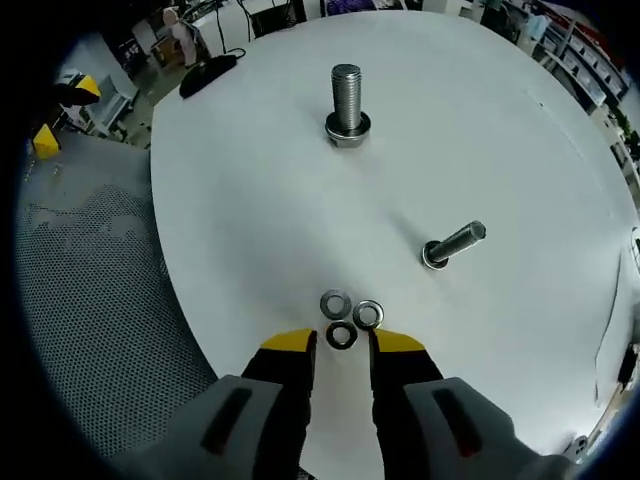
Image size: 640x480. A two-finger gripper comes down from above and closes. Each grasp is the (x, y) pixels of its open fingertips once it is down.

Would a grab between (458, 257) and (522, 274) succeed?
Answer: No

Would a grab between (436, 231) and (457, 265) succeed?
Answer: Yes

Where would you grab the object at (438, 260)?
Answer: [[441, 227], [457, 266]]

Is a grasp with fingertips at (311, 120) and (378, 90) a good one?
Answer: Yes

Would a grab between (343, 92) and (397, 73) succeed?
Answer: No

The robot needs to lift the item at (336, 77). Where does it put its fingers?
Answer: [[304, 104], [390, 106]]

